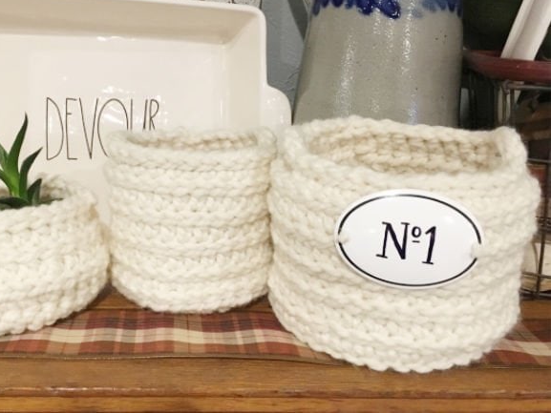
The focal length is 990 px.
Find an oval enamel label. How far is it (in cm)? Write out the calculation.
Position in the image: (408, 239)
Endpoints: (335, 234), (480, 243)
Apparent size = sqrt((480 - 335)^2 + (243 - 234)^2) = 145 px
Physical size: about 9.8 cm
Depth = focal length * physical size / apparent size = 990 * 9.8 / 145 = 66.9 cm
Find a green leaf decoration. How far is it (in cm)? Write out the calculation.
Position in the image: (10, 175)
Endpoints: (15, 208), (24, 115)
Apparent size = sqrt((24 - 15)^2 + (208 - 115)^2) = 93 px
Physical size: about 7.1 cm
Depth = focal length * physical size / apparent size = 990 * 7.1 / 93 = 75.6 cm
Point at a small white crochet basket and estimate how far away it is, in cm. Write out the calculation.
Position in the image: (381, 308)
Endpoints: (272, 236), (524, 245)
Apparent size = sqrt((524 - 272)^2 + (245 - 236)^2) = 252 px
Physical size: about 17.7 cm
Depth = focal length * physical size / apparent size = 990 * 17.7 / 252 = 69.5 cm
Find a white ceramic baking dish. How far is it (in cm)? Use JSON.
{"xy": [79, 74], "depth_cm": 91.1}
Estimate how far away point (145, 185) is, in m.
0.737
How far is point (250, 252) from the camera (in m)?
0.764
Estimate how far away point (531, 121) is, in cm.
80.0
